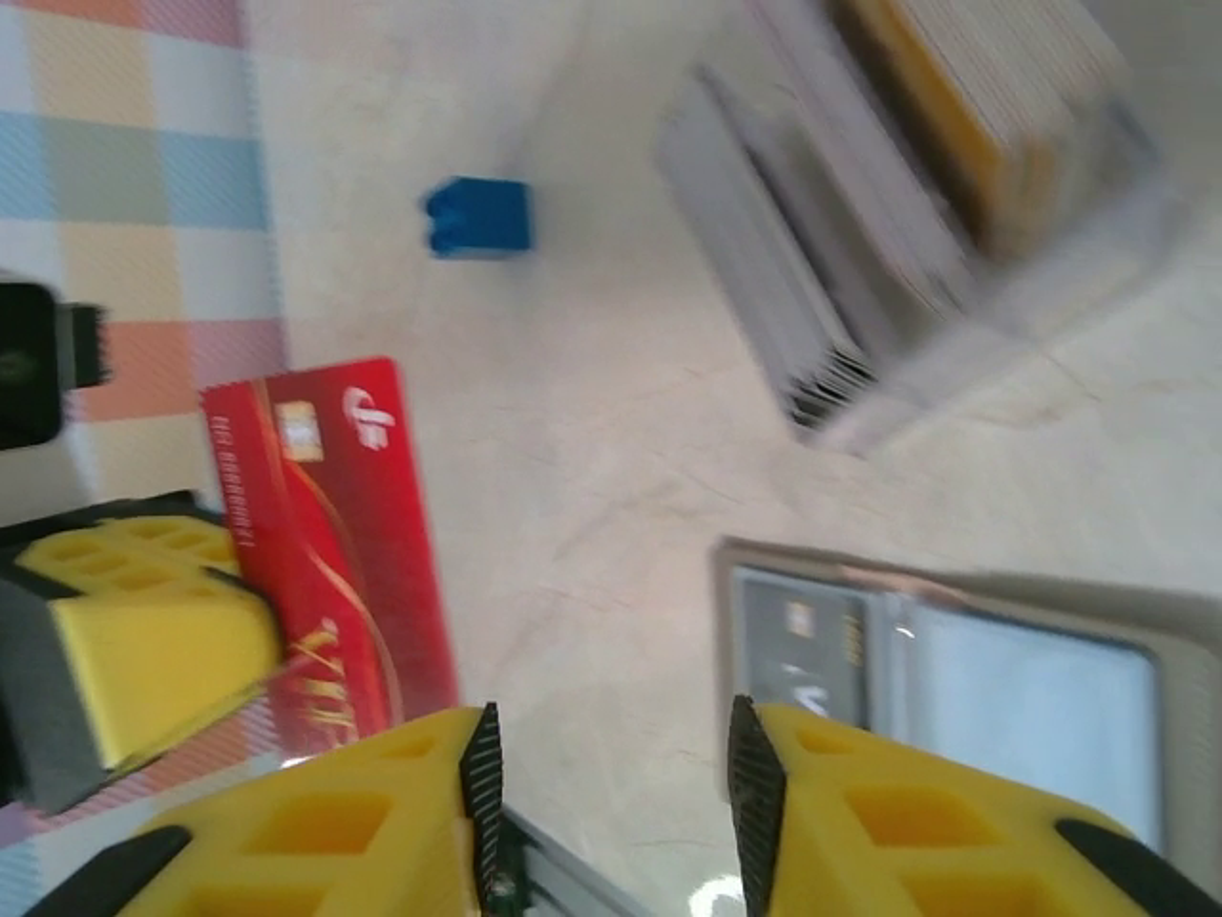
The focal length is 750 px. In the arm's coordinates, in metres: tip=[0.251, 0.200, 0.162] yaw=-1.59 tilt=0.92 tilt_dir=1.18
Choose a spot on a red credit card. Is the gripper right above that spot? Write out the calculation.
Red credit card: at (312, 447)
Going straight down, the gripper lands at: (1087, 529)
Gap right in the image ≈ -0.073 m
Gap up in the image ≈ 0.031 m
Image right, in the arm's axes = (cos(yaw), sin(yaw)) = (cos(-1.59), sin(-1.59)) = (-0.019, -1.000)
Image up, in the arm's axes = (-sin(yaw), cos(yaw)) = (1.000, -0.019)
Move = gap right · image right + gap up · image up = -0.073 · (-0.019, -1.000) + 0.031 · (1.000, -0.019) = (0.032, 0.072) m
Goal = tip + move = (0.251, 0.200) + (0.032, 0.072) = (0.283, 0.272) m
Distance to move = √(0.032² + 0.072²) = 0.079 m
Lined up (within 0.02 m)? 0.079 ≥ 0.02, so no
